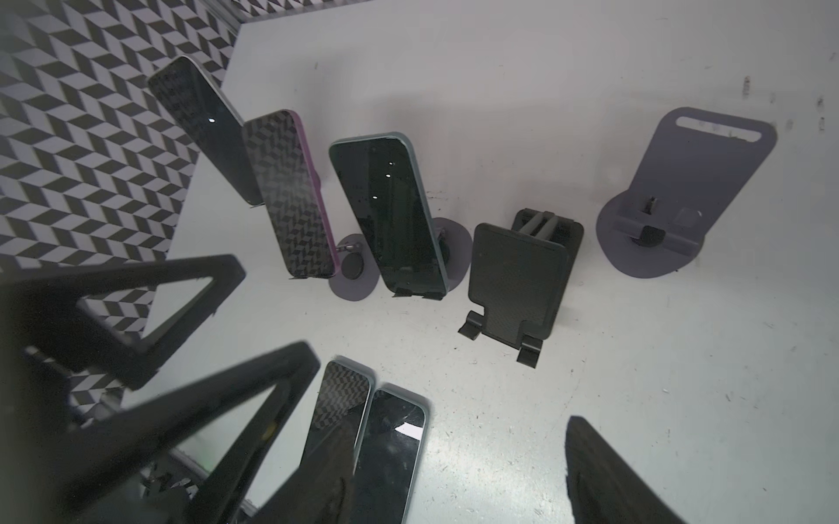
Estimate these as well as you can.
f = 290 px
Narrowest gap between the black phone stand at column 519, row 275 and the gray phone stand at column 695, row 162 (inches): 0.5
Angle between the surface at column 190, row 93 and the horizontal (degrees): 59
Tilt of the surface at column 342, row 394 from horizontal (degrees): 0
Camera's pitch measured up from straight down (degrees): 30
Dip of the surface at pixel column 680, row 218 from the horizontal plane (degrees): 51
